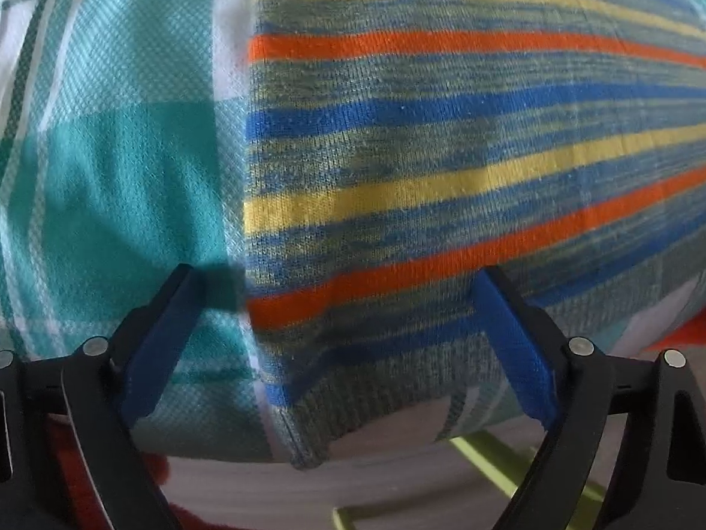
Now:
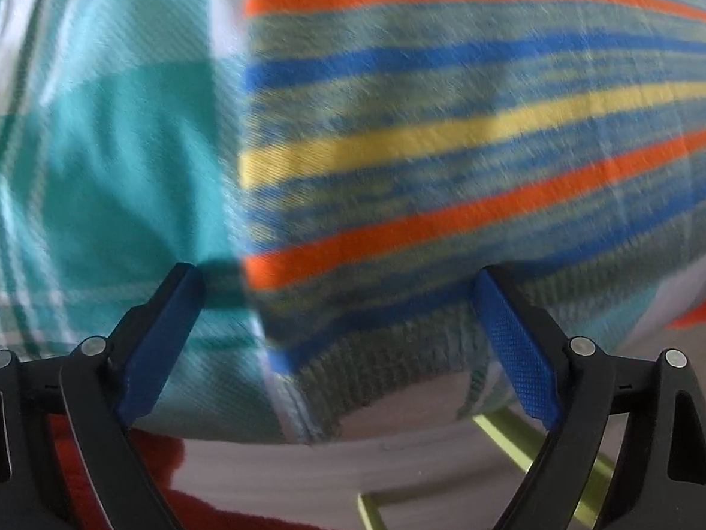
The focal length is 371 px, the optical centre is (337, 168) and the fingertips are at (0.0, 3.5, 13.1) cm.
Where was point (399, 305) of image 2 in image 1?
[386, 344]
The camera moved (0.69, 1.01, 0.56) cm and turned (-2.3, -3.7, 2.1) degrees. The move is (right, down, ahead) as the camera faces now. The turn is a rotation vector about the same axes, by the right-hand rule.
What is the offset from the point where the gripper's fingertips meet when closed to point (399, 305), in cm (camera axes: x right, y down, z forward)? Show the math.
Same point in image 1: (386, 344)
Lens distortion: too large to triangulate
Estimated depth ≈ 10.7 cm
Right of the camera ≈ 1.9 cm
Down from the camera ≈ 4.2 cm
From the fingertips = (right, down, depth) − fingertips = (1.9, 4.2, 10.7) − (0.0, 3.5, 13.1) = (1.9, 0.7, -2.4) cm
Between the fingers? yes
